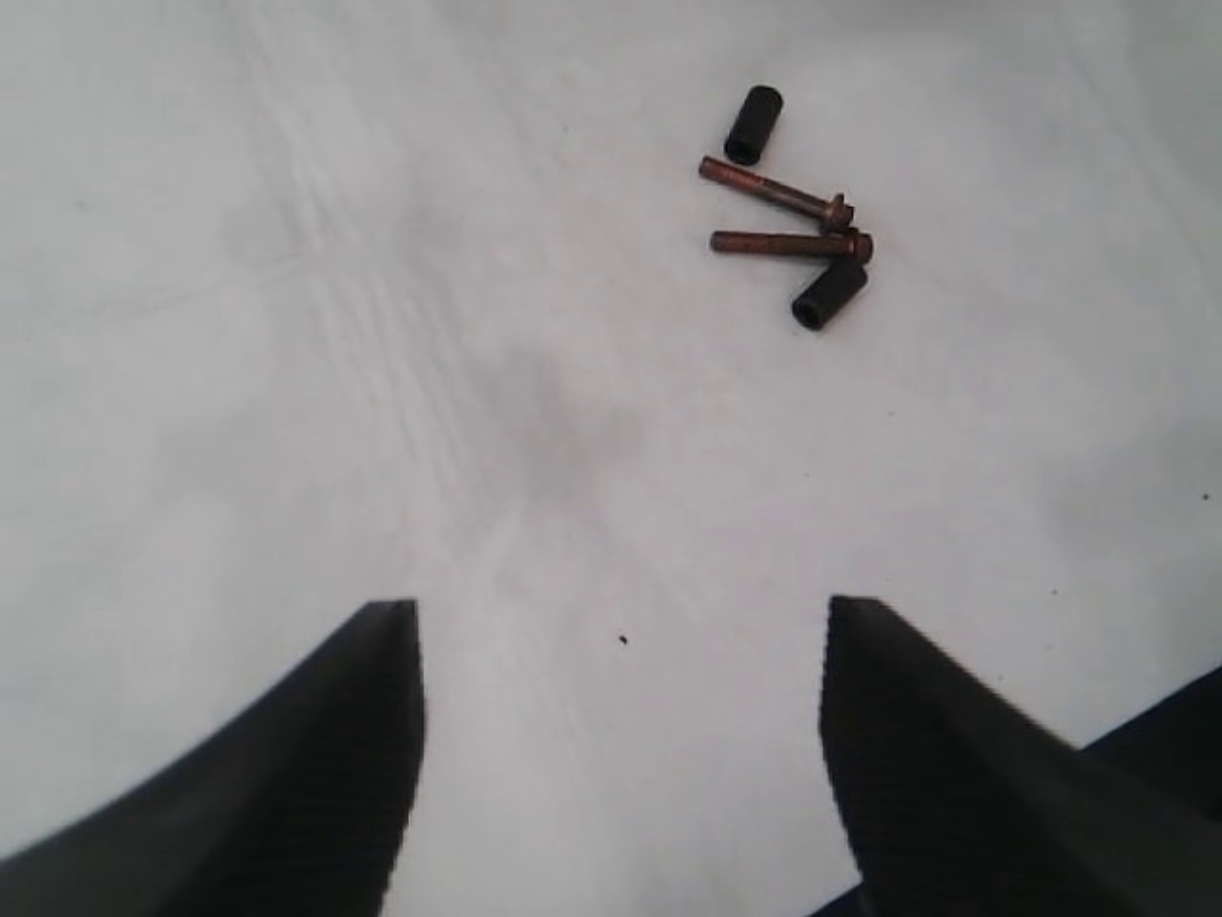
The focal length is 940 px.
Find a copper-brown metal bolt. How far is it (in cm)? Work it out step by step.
Position in the image: (833, 211)
Edge pixels: (699, 173), (852, 217)
Size in pixels = √((852 − 699)² + (217 − 173)²) = 159 px
True size ≈ 7.1 cm
Depth = focal length × true size ÷ size in pixels = 940 × 7.1 ÷ 159 = 42.0 cm
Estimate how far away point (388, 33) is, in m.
0.414
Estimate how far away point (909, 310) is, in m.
0.434
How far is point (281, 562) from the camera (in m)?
0.345
